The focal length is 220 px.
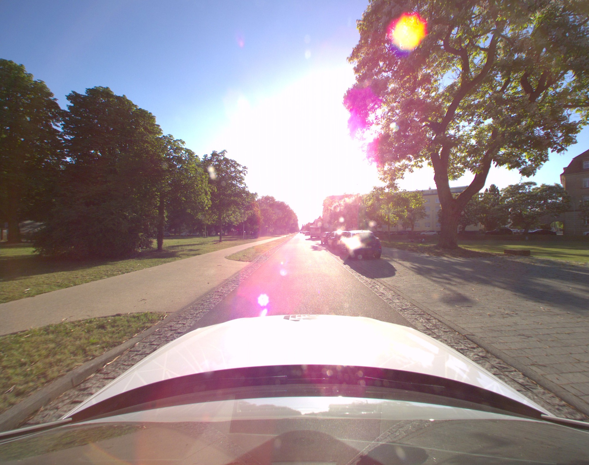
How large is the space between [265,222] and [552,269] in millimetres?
46747

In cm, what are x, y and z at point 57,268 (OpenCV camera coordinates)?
(-834, 129, 764)

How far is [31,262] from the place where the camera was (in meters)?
8.73

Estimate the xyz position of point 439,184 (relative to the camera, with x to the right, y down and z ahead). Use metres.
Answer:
(8.11, -2.68, 12.70)

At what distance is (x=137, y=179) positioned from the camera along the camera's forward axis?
37.1 ft

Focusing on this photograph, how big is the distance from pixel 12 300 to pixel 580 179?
274ft

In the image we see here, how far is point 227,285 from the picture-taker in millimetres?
6627

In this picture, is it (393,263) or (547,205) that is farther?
(547,205)

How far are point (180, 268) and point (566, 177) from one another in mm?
79919

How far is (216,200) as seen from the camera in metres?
22.0

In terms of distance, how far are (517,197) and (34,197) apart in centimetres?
7466

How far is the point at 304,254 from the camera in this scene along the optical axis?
46.5 ft

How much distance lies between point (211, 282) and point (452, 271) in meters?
8.06

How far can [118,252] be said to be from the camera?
9944 millimetres

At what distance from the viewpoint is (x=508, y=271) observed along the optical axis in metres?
7.13

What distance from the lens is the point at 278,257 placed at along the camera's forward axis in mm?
12873

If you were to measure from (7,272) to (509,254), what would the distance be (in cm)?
1944

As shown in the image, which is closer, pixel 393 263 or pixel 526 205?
pixel 393 263

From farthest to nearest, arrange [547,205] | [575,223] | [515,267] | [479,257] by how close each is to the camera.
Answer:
[575,223] > [547,205] > [479,257] > [515,267]

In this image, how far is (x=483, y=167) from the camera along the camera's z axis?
11.5 m

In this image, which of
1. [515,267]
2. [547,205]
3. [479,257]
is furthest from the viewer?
[547,205]

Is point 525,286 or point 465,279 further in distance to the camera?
point 465,279

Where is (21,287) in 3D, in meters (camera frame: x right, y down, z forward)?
(-6.77, 1.35, 5.39)
